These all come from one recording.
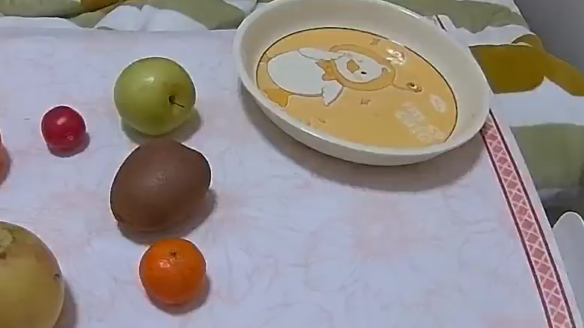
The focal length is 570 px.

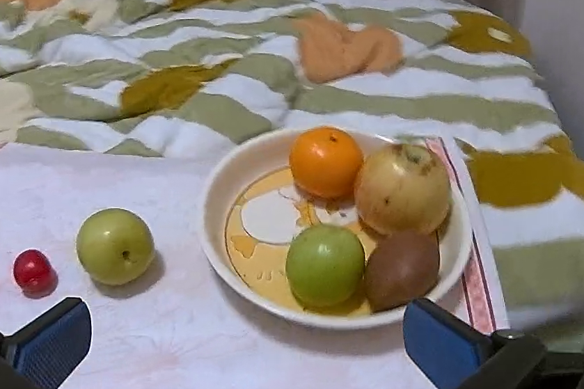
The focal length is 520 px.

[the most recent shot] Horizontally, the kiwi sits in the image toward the right.
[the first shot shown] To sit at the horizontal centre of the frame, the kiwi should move right.
